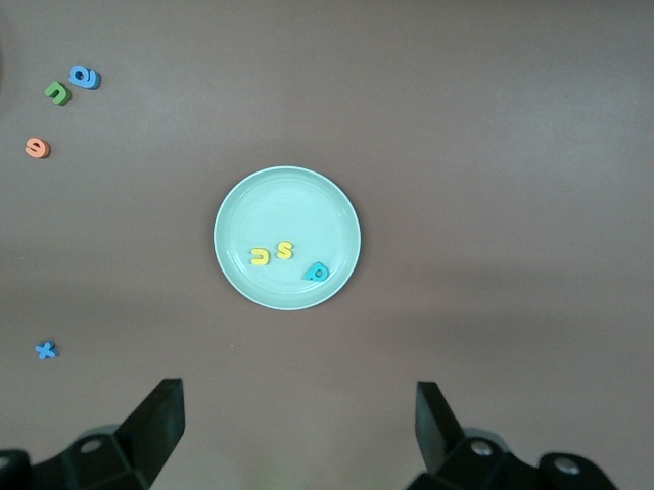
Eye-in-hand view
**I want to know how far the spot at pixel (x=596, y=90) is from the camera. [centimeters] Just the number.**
52.3

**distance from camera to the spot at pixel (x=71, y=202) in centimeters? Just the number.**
55.3

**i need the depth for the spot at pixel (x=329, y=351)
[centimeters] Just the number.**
59.5

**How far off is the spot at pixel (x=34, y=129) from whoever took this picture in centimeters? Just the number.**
53.3

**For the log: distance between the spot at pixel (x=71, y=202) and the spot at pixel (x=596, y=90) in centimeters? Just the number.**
73.6

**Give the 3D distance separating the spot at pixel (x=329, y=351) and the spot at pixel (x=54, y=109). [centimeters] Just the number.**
51.0

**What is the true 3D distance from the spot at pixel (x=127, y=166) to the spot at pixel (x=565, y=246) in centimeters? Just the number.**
62.9

